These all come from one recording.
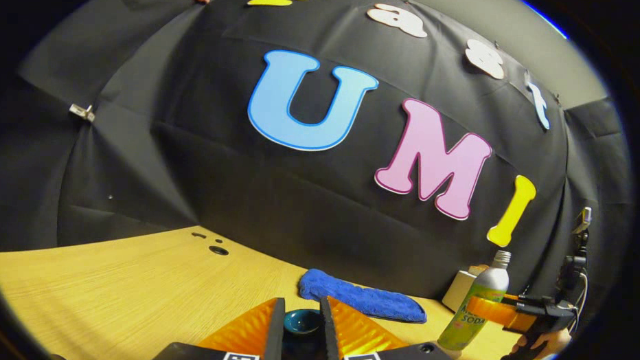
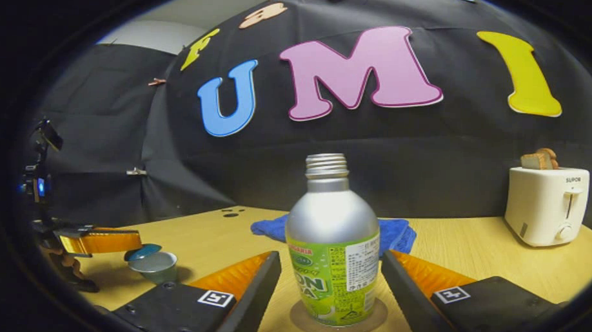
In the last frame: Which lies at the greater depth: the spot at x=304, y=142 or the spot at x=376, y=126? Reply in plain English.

Of the spot at x=304, y=142 and the spot at x=376, y=126, the one sitting further away is the spot at x=304, y=142.

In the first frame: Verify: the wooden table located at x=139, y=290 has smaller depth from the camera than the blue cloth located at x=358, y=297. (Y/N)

Y

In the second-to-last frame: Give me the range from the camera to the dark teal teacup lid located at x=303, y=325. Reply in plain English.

In camera coordinates, the dark teal teacup lid located at x=303, y=325 has a depth of 98 millimeters.

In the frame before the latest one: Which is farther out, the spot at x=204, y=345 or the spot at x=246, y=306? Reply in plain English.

Of the spot at x=204, y=345 and the spot at x=246, y=306, the more distant from the viewpoint is the spot at x=246, y=306.

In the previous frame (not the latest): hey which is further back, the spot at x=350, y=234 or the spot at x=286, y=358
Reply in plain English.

Comparing the spot at x=350, y=234 with the spot at x=286, y=358, the object at greater depth is the spot at x=350, y=234.

